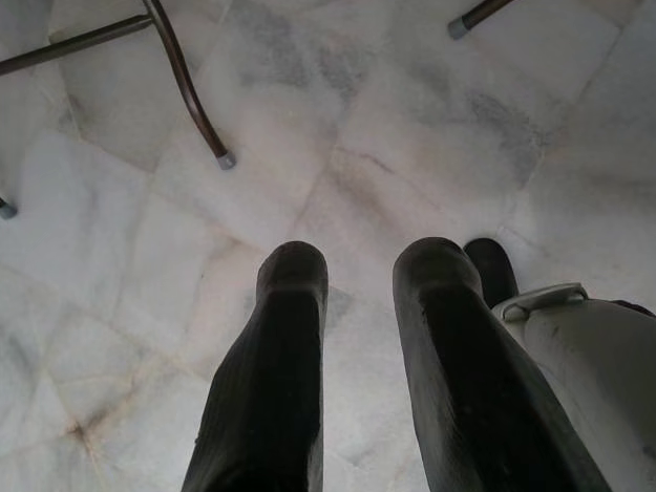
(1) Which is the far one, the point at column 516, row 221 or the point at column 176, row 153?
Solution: point at column 176, row 153
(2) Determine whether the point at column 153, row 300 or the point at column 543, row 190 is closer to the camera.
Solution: point at column 543, row 190
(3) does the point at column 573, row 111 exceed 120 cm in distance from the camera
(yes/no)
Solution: No
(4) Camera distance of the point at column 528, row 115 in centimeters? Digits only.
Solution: 57.8
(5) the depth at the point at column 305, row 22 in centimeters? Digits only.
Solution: 64.9
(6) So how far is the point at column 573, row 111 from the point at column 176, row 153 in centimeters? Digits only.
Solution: 59.4
